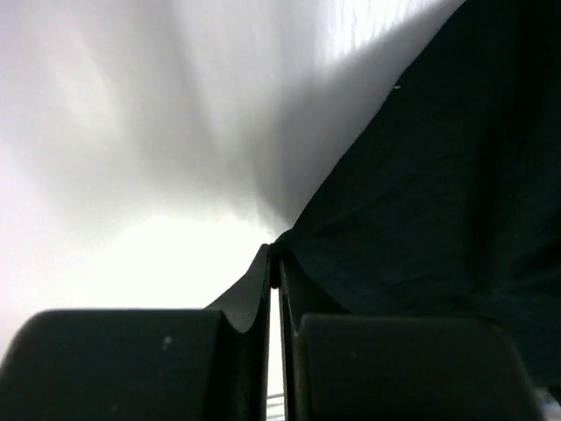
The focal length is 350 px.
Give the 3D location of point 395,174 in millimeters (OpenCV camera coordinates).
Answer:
(52, -17, 157)

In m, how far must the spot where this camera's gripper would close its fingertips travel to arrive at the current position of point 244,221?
0.03

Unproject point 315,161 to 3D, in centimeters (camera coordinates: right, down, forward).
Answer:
(1.5, -2.3, 15.4)

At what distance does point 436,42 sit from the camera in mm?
123

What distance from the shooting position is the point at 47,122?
12.8 cm

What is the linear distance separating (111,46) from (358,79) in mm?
88

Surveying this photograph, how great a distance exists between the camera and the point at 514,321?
0.24m

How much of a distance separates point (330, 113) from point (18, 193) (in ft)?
0.45

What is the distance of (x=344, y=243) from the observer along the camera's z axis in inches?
7.11

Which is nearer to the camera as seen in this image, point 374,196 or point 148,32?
point 148,32

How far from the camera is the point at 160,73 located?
12.2cm

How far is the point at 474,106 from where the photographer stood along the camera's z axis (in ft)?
0.45

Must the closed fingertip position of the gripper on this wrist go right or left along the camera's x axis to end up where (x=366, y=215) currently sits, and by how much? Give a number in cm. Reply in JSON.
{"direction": "right", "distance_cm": 4.5}

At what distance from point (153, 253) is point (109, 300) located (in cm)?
5.0

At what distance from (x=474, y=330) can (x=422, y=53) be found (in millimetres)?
120

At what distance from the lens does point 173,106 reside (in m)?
0.13

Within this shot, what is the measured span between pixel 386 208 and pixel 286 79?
0.258ft

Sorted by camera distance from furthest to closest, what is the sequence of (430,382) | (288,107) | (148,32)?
(288,107), (148,32), (430,382)

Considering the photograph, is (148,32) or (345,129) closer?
(148,32)

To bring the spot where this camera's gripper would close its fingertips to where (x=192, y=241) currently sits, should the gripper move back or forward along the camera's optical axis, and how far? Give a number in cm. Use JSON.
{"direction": "forward", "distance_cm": 2.8}

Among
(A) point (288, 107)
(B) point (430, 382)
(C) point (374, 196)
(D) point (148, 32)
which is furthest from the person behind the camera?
(C) point (374, 196)

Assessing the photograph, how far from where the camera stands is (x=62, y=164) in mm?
140

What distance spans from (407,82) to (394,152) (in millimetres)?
30

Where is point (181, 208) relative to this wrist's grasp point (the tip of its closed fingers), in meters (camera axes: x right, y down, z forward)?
(-0.044, -0.020, 0.013)

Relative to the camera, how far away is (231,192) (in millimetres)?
160

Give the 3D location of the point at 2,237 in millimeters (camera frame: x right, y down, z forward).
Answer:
(-131, 12, 160)

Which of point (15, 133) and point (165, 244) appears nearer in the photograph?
point (15, 133)
